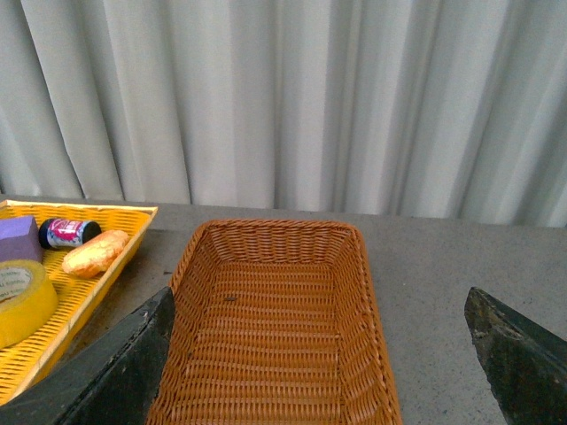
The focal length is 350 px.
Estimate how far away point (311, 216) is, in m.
0.70
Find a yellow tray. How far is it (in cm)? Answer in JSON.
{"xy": [16, 358], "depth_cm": 39.7}
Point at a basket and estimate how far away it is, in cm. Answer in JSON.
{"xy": [278, 341], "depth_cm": 40.9}
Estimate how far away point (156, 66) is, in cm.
57.3
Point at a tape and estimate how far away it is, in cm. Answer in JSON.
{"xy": [28, 297], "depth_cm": 41.7}
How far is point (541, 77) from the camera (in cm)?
55.1
